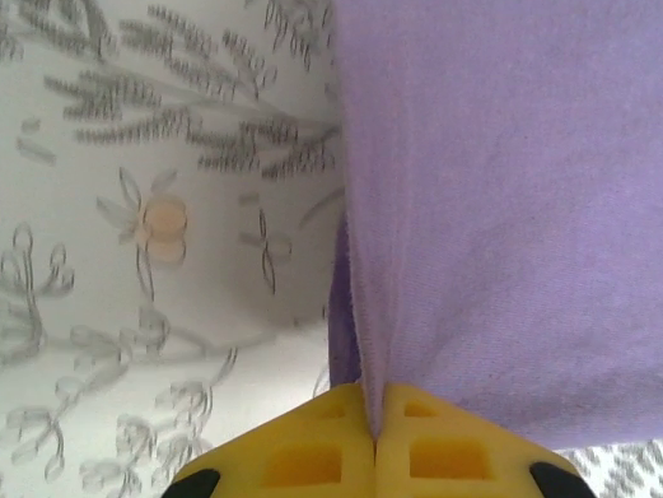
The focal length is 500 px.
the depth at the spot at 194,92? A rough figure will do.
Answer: Maybe 126 millimetres.
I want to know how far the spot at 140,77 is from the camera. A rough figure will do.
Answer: 124 millimetres or so.
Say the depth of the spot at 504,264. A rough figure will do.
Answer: The camera is 131 millimetres from the spot at 504,264.
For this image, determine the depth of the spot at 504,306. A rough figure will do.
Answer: Depth: 130 millimetres.
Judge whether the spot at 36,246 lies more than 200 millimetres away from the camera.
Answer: no
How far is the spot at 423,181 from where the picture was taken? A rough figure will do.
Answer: Looks like 128 millimetres.
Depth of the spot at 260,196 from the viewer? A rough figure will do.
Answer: About 131 millimetres.
